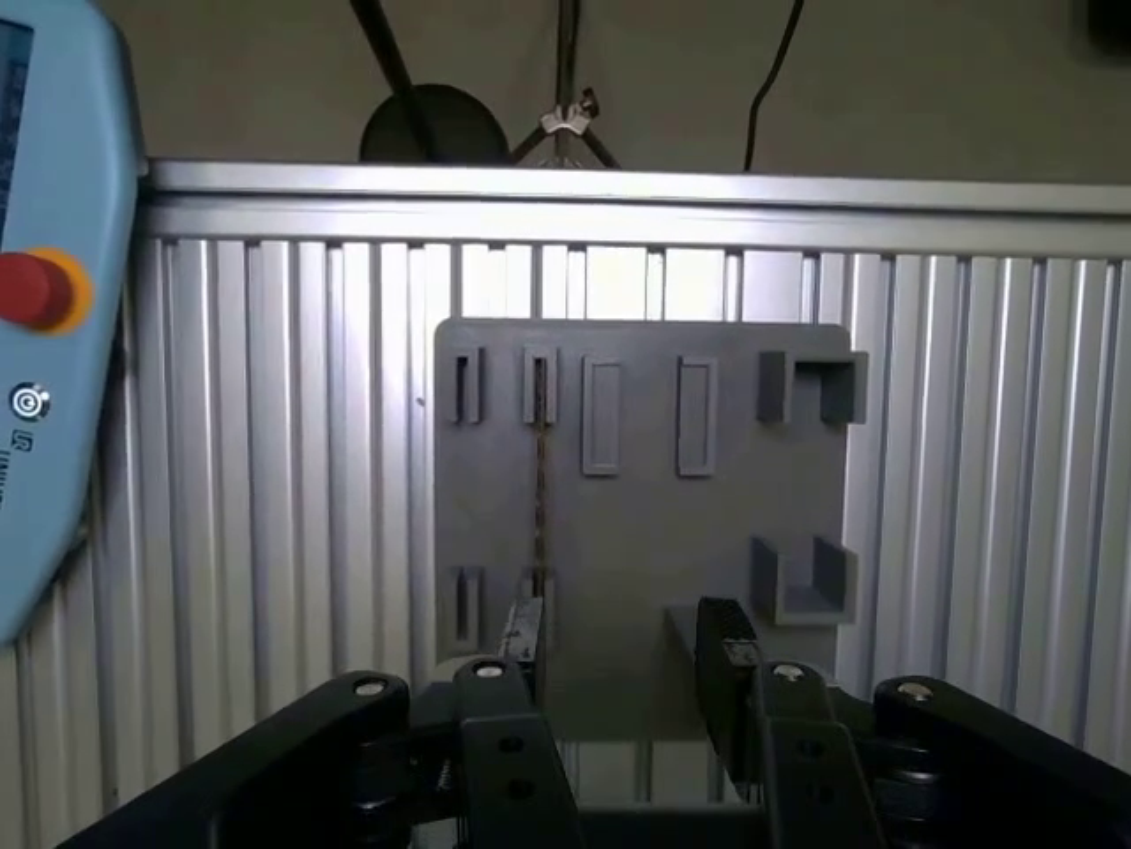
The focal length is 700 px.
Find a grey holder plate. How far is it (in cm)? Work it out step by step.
Pixel: (697, 460)
Opposite edges: (650, 324), (650, 736)
Size in pixels = 736 - 324 = 412 px
Actual size ≈ 21.3 cm
Distance = focal length * actual size / size in pixels = 700 * 21.3 / 412 = 36.2 cm
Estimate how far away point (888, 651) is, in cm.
36.8
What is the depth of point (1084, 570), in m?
0.37
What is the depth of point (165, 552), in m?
0.35
